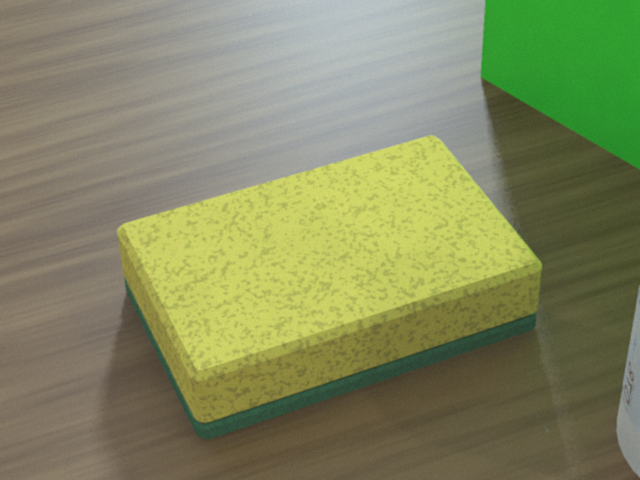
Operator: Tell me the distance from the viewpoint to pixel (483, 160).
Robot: approx. 19.6 in
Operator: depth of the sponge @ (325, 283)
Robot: approx. 16.3 in
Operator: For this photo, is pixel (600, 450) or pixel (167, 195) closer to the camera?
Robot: pixel (600, 450)
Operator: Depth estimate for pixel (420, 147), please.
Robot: approx. 18.1 in
